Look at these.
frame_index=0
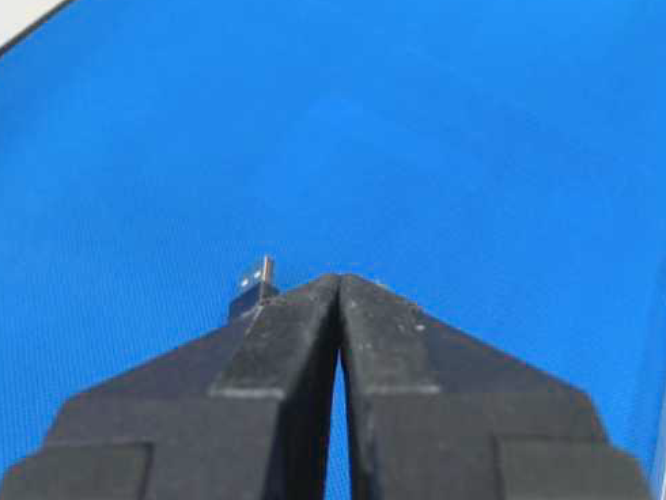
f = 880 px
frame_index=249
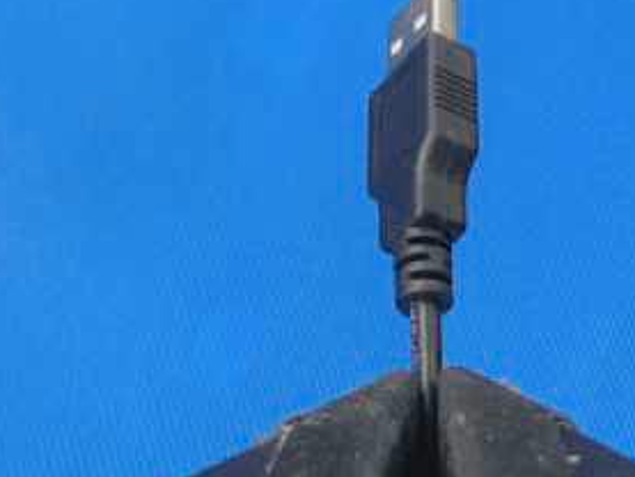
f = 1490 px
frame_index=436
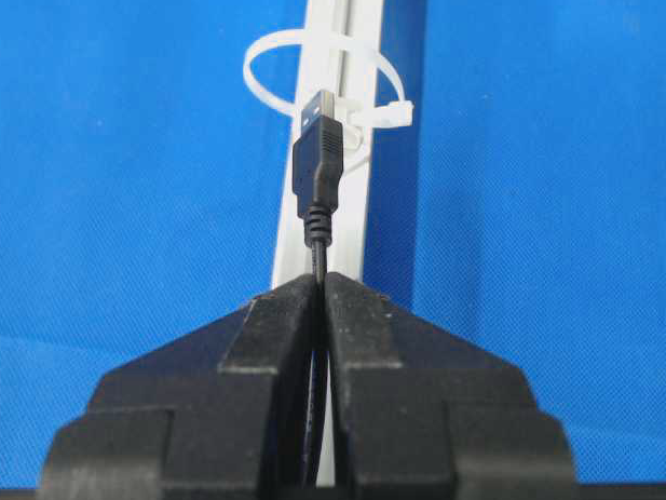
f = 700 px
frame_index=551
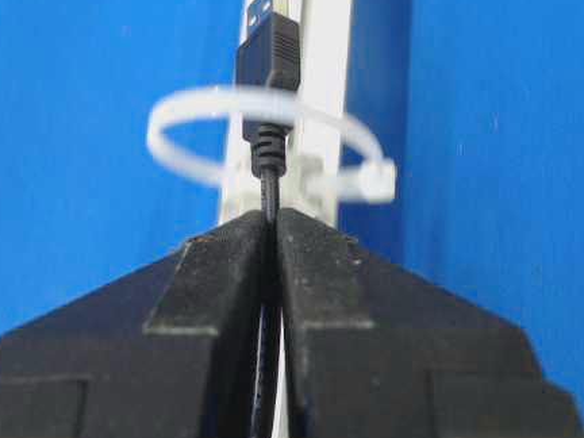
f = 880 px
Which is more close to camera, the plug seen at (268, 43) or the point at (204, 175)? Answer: plug seen at (268, 43)
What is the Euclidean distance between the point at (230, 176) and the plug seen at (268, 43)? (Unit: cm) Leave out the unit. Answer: 6.2
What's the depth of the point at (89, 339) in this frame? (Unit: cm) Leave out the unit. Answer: 9.1
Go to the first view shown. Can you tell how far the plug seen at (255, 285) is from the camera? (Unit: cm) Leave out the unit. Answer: 27.6
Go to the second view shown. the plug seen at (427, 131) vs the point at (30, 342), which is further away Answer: point at (30, 342)
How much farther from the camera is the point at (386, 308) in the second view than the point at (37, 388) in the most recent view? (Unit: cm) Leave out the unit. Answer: 20.4
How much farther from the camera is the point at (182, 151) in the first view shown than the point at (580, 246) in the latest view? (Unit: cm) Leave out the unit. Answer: 7.2
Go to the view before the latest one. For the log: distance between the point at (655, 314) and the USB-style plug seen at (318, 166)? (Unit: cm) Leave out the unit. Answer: 17.5
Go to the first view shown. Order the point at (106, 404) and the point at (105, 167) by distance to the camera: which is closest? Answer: point at (106, 404)
